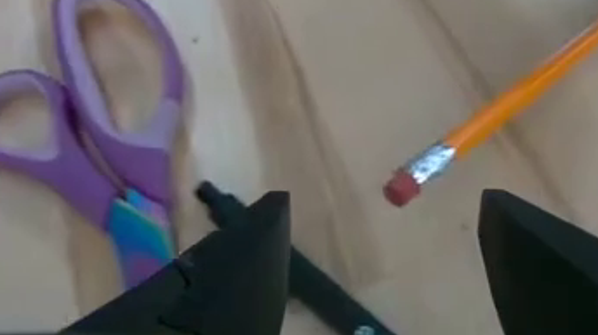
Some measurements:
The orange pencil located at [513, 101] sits 9 cm from the gripper's fingertips.
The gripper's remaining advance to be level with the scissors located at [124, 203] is 5 cm.
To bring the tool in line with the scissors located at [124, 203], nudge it left.
